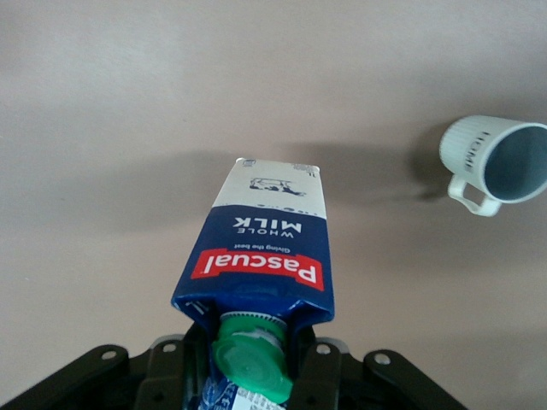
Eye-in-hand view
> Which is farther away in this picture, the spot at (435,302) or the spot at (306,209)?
spot at (435,302)
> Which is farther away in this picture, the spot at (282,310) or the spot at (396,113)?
spot at (396,113)
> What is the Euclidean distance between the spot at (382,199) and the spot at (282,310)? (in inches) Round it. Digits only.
14
